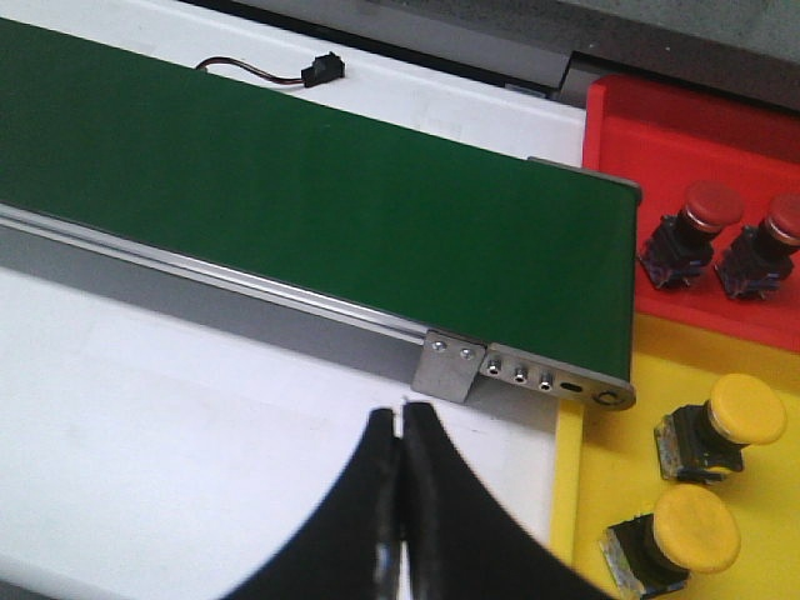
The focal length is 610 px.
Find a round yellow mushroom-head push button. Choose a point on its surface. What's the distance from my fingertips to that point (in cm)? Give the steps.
Where the fingertips would meet: at (407, 453), depth: about 11.7 cm
Round yellow mushroom-head push button: at (695, 531), depth: about 27.4 cm
Ahead = object depth - fingertip depth = 27.4 - 11.7 = 15.7 cm
Right of the fingertips: about 12.9 cm
Down from the fingertips: about 7.7 cm
Total distance = sqrt(ahead^2 + right^2 + down^2) = sqrt(15.7^2 + 12.9^2 + 7.7^2) = 21.7 cm
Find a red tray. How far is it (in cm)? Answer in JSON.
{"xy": [659, 136], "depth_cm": 54.5}
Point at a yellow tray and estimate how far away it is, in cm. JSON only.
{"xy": [679, 359], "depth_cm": 40.8}
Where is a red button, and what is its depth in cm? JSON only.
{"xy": [715, 205], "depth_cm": 39.2}
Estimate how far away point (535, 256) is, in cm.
36.3
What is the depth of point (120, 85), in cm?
40.8
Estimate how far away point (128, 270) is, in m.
0.412
